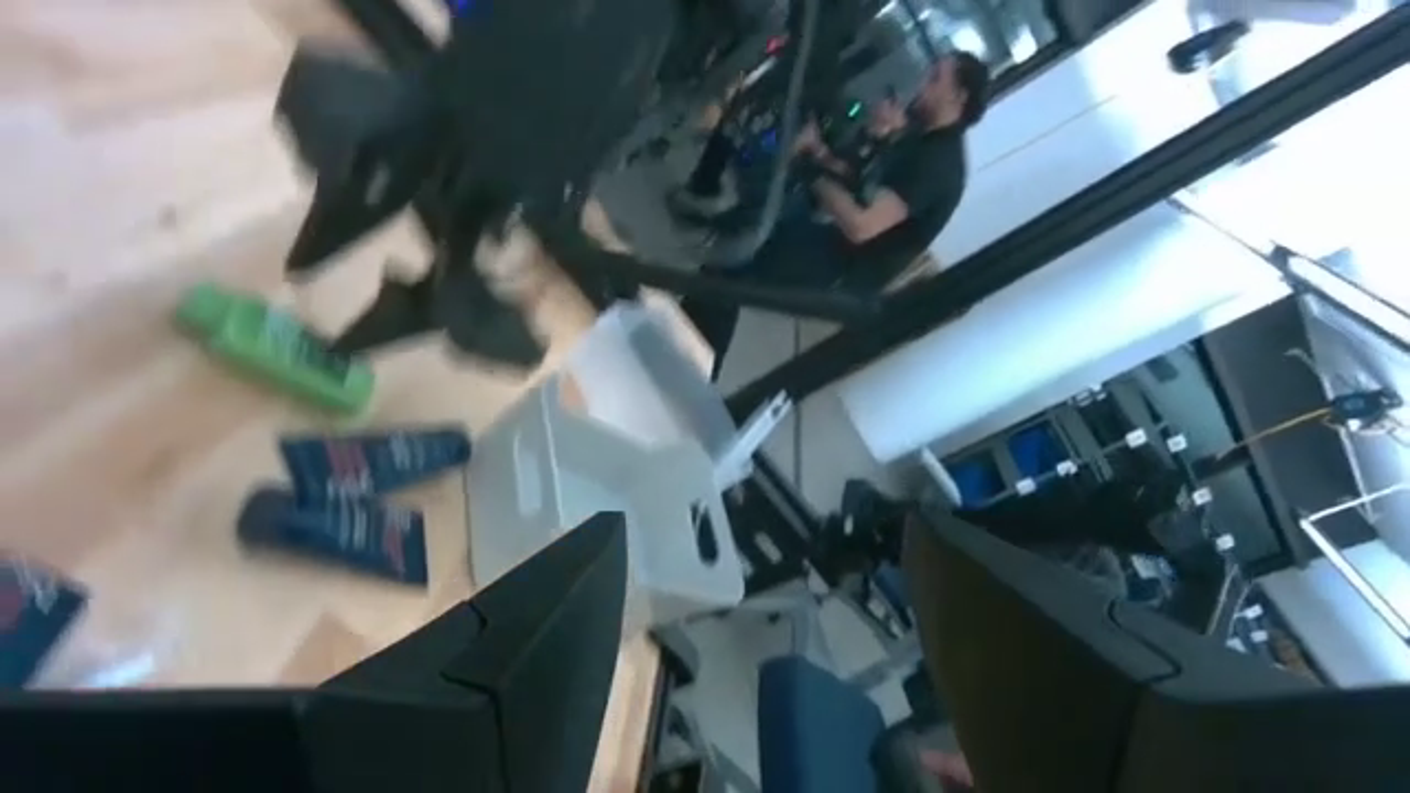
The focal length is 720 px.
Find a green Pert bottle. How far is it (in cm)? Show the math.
Location: (247, 331)
Opposite edges: (262, 377), (292, 318)
Size in the image = sqrt((292 - 262)^2 + (377 - 318)^2) = 66 px
True size: about 3.5 cm
Depth = focal length * true size / size in the image = 720 * 3.5 / 66 = 38.2 cm
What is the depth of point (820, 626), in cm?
249.2
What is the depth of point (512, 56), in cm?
23.1
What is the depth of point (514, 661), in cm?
6.1
